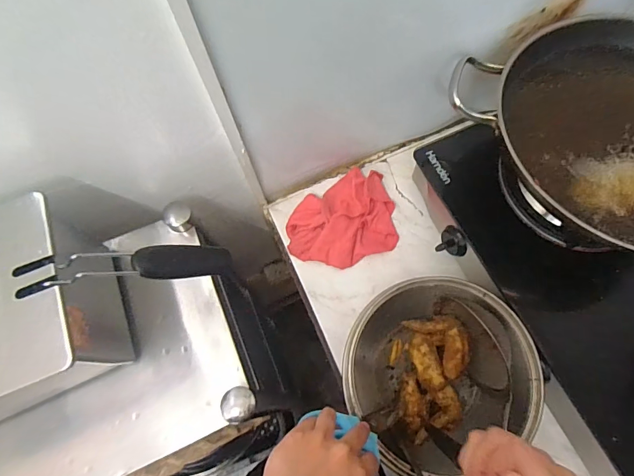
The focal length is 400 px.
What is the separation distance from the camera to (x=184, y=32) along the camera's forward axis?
13.99 inches

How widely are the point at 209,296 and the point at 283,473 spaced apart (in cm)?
25.4

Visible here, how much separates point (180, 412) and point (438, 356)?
32.1cm

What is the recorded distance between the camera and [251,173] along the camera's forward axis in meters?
0.59

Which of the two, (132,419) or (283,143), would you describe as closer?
(132,419)

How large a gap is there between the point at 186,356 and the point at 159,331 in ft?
0.16

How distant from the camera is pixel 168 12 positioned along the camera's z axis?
1.100ft

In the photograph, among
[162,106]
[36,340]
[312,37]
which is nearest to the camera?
[162,106]

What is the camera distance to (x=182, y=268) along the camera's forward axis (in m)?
0.50

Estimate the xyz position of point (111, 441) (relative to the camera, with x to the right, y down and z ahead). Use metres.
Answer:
(-0.226, 0.225, 0.475)

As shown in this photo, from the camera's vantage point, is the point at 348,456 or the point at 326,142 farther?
the point at 326,142

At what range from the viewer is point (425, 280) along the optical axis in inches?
20.00

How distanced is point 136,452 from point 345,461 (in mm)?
267

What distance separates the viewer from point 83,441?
18.94 inches

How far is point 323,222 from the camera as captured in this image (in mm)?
634

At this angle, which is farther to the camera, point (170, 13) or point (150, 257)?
point (150, 257)

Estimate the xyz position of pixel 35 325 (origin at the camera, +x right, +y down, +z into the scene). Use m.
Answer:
(-0.316, 0.097, 0.482)

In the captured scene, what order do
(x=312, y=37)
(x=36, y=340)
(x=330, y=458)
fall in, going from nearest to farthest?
(x=330, y=458) < (x=36, y=340) < (x=312, y=37)

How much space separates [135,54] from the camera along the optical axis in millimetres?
373

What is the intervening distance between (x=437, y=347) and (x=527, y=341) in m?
0.11

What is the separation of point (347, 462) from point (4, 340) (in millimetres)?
391

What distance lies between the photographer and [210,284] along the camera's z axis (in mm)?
531

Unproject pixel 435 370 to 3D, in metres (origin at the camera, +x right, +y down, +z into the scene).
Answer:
(0.155, 0.170, 0.514)
